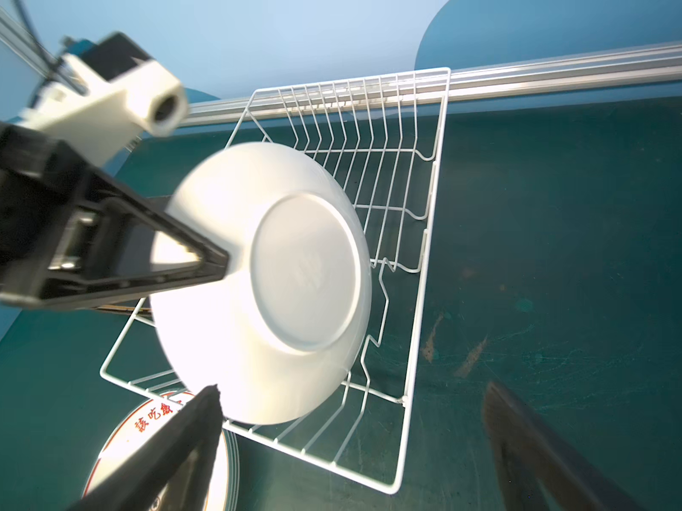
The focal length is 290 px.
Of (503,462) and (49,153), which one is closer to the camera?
(503,462)

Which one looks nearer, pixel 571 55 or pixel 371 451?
pixel 371 451

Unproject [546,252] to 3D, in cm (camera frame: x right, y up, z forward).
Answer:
(25.5, 0.4, 35.2)

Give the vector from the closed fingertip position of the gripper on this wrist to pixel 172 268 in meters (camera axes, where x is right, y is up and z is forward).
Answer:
(-0.089, 0.039, 0.052)

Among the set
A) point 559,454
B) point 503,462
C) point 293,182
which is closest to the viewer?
point 559,454

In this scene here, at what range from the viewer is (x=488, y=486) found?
0.28 meters

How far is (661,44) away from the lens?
333mm

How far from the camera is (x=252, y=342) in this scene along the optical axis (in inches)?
6.73

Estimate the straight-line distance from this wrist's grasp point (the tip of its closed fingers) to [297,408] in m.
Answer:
0.11

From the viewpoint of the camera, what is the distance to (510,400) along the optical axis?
0.08 metres

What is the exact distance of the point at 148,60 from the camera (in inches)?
6.47

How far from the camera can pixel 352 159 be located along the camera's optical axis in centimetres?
49.6

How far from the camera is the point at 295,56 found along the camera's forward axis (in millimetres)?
486

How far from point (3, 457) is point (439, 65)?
2.859 ft

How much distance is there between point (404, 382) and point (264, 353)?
21.7 cm

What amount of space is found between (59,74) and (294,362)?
20.6 cm

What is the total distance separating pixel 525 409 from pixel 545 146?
0.46 metres

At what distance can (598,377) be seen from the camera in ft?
0.95

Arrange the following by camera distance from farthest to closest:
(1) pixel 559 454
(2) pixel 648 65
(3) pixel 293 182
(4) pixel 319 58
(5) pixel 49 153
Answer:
1. (4) pixel 319 58
2. (2) pixel 648 65
3. (3) pixel 293 182
4. (5) pixel 49 153
5. (1) pixel 559 454

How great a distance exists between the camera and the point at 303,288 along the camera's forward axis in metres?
0.19

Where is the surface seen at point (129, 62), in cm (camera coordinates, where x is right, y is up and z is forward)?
(-12.2, 10.4, 16.1)

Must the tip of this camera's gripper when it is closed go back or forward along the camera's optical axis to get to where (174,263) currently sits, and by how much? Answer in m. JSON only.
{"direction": "forward", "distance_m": 0.054}

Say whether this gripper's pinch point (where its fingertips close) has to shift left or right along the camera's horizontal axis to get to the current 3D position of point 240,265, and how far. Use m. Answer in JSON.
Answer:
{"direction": "left", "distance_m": 0.060}

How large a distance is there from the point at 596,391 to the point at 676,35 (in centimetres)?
41.6

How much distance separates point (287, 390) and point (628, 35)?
55.1 cm

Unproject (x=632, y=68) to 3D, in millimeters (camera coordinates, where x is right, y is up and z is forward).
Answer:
(361, 215, 336)
